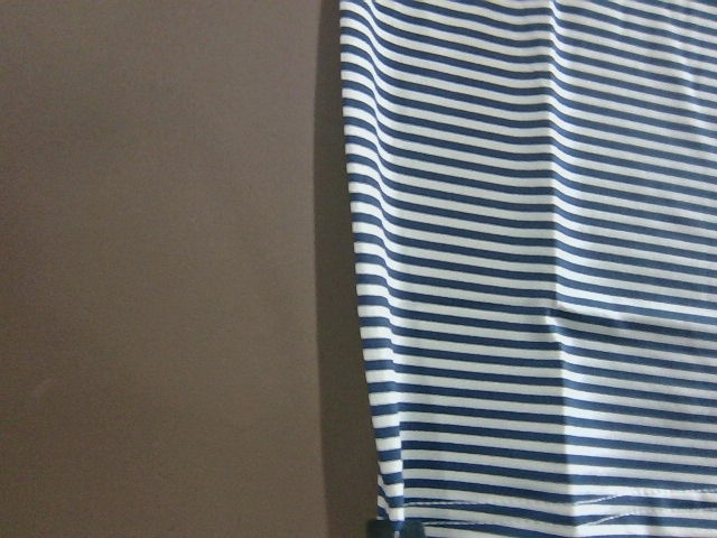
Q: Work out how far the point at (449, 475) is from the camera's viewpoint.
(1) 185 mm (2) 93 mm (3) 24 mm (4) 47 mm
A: 1
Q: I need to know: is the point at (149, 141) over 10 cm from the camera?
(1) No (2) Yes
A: 2
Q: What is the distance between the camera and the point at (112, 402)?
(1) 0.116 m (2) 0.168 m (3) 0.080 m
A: 2
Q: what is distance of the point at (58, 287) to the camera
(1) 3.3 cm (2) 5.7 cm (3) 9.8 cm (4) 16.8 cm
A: 4
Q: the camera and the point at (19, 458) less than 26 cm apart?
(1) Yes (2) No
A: 1
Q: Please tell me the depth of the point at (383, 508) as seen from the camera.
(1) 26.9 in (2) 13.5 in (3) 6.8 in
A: 3
